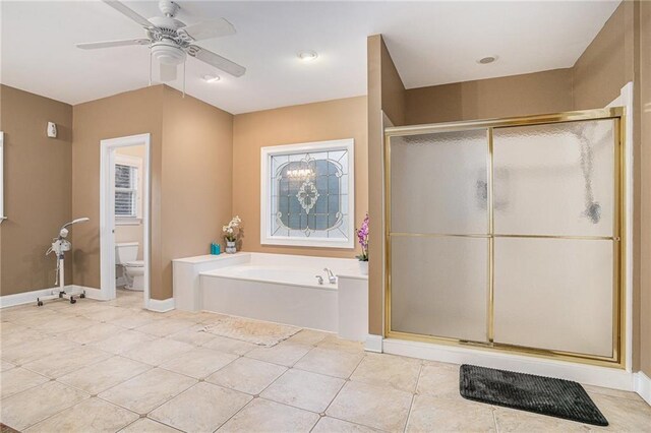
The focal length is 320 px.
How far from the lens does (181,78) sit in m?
3.60

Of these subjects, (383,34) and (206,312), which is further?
(206,312)

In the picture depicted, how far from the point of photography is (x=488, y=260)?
247 centimetres

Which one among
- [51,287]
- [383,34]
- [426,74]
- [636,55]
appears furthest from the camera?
[51,287]

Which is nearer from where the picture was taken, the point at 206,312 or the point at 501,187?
the point at 501,187

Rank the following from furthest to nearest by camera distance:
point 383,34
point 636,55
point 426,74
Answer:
point 426,74 → point 383,34 → point 636,55

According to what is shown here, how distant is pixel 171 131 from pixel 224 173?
1.01 m

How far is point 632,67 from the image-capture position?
2.13m

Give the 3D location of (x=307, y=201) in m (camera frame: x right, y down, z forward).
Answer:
(-0.25, -0.20, 4.45)

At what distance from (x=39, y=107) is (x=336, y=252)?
4.30 m

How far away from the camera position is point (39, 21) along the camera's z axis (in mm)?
2566

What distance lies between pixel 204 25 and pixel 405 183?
1875mm

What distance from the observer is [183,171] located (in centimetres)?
402

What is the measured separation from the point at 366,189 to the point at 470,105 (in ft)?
4.92

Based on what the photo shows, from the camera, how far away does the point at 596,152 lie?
2225mm

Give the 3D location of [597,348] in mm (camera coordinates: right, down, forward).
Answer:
(1883, 912, 2227)

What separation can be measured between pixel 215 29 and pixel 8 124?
11.5ft

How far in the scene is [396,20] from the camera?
2535 millimetres

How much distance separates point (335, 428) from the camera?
1.72 m

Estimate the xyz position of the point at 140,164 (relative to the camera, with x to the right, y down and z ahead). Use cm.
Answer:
(-327, -93, 570)

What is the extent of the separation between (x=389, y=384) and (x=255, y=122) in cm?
388

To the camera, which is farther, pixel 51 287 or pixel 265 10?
pixel 51 287

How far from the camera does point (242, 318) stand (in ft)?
11.7
